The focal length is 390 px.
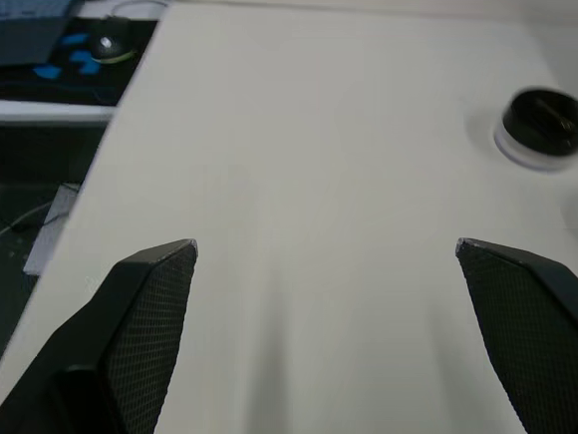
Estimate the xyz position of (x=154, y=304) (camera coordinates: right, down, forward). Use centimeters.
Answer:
(-2.5, 1.6, 7.3)

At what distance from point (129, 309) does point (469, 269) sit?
7.7 cm

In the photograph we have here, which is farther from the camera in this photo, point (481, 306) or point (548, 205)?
point (548, 205)

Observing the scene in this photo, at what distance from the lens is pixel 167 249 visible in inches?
3.45

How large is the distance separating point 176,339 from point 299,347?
0.11m

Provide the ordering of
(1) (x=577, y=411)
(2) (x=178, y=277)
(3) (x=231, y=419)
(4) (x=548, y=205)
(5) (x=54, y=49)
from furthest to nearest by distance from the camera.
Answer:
(5) (x=54, y=49)
(4) (x=548, y=205)
(3) (x=231, y=419)
(2) (x=178, y=277)
(1) (x=577, y=411)

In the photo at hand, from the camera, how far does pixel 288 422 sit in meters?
0.17

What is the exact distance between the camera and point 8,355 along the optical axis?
7.36 inches

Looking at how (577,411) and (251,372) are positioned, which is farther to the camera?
(251,372)

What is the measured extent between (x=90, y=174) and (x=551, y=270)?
0.26 m

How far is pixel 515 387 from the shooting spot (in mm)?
76

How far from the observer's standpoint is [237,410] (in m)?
0.17

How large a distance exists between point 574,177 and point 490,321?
0.691 feet

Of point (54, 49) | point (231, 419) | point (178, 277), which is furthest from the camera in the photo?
point (54, 49)

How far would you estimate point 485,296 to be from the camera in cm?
8.8

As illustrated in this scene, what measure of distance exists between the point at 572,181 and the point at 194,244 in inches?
9.65

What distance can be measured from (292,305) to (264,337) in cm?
2.1

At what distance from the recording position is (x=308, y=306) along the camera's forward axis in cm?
19.5

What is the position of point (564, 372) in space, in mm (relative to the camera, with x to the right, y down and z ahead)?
(46, 26, 64)

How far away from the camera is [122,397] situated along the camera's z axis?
0.199 ft

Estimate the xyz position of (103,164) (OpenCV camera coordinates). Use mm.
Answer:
(-124, -35, 260)

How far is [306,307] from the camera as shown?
7.65 inches

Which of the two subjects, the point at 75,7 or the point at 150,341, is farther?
the point at 75,7
